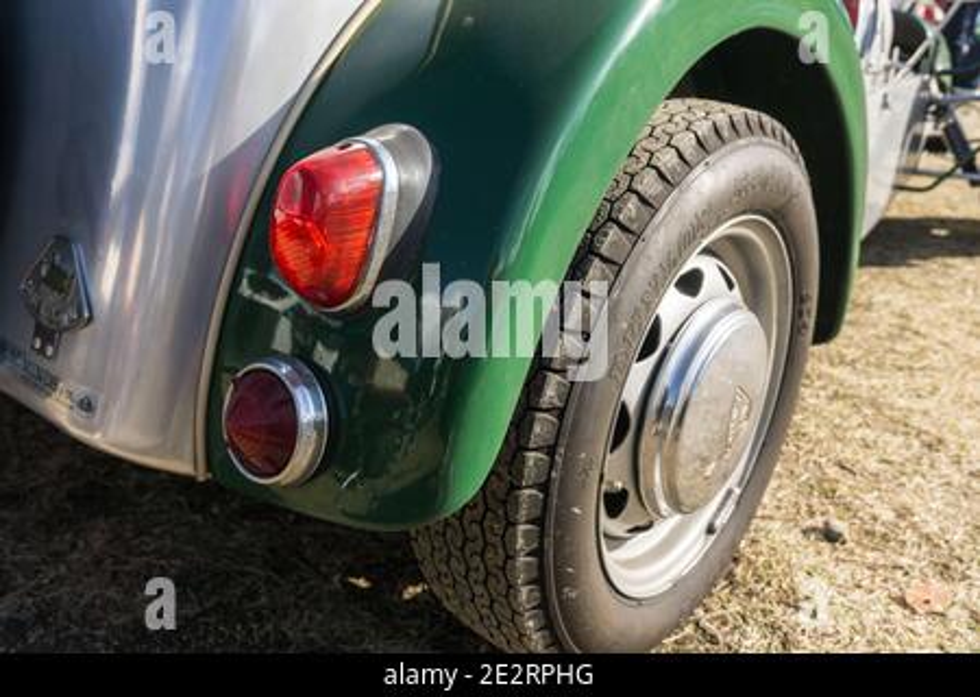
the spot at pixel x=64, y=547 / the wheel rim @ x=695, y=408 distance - 0.73 m
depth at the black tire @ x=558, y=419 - 1.33 m
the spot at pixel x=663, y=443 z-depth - 1.49 m
